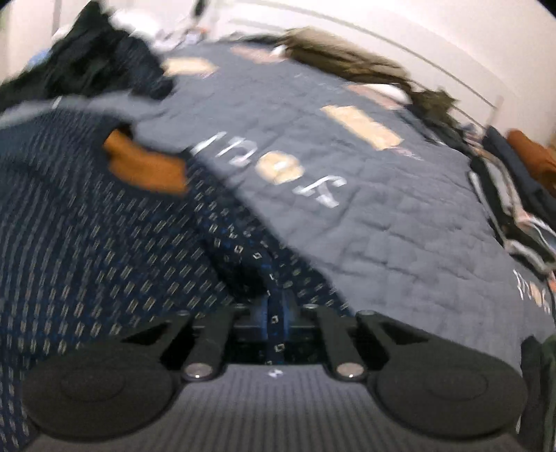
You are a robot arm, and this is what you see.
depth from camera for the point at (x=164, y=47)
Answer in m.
about 0.719 m
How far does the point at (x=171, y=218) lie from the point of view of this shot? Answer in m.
about 0.206 m
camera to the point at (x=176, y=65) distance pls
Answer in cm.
about 60.8 cm
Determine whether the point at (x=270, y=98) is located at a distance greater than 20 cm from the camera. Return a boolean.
true
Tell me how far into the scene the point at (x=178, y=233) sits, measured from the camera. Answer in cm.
about 19.9 cm
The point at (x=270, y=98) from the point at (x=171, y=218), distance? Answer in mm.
about 442 mm
